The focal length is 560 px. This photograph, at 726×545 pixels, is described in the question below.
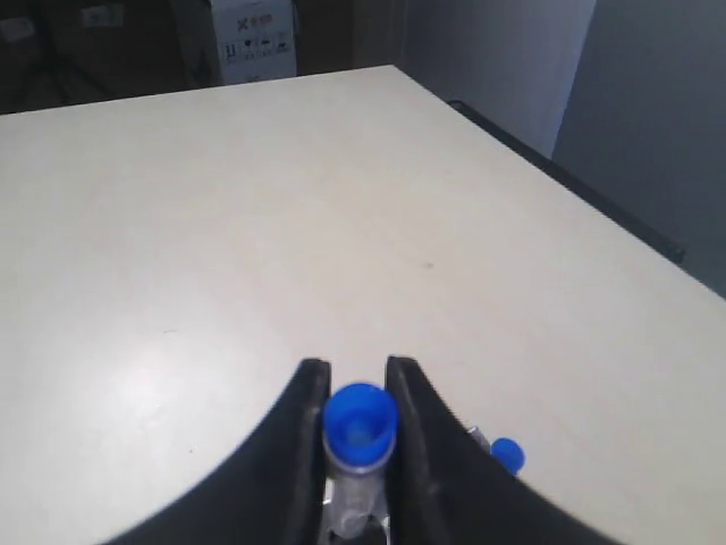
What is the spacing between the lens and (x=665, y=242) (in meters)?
0.75

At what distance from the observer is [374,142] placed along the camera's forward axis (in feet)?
2.01

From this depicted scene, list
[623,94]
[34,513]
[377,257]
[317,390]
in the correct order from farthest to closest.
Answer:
[623,94] > [377,257] > [34,513] > [317,390]

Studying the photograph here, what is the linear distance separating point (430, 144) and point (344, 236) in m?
0.20

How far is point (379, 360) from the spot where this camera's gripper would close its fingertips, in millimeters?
254

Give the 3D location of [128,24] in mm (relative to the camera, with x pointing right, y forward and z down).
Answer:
(-757, 1832, -725)

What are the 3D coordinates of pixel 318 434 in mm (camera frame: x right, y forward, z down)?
(-7, 89, 29)

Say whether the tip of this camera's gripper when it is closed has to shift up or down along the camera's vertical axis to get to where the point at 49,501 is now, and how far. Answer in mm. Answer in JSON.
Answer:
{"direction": "down", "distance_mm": 97}

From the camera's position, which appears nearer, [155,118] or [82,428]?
[82,428]

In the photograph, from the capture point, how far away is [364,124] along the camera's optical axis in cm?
64.7

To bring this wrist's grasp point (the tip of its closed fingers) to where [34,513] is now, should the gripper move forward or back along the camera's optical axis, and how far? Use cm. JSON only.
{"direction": "forward", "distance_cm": 16.1}

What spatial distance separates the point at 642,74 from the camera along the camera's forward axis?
759 mm

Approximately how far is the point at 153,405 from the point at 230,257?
14.3 centimetres

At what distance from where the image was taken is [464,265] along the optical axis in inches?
17.87

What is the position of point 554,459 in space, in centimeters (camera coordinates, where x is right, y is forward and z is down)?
(10.9, 32.1, 12.0)

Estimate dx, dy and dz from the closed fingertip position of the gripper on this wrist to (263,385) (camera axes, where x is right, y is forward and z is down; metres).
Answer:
(-0.061, 0.230, 0.054)

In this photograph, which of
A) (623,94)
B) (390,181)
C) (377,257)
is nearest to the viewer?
(377,257)

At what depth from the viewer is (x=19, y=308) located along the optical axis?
0.39 m

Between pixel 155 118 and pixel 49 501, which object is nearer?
pixel 49 501

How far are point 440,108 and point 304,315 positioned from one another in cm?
39.1

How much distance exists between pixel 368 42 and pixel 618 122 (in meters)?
0.97

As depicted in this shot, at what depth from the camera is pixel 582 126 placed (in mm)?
879

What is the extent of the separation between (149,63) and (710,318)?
1.88 m

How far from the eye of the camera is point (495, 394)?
1.160 ft

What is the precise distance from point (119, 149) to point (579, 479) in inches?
19.84

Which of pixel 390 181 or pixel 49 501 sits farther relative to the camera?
pixel 390 181

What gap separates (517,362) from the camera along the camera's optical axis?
1.230 ft
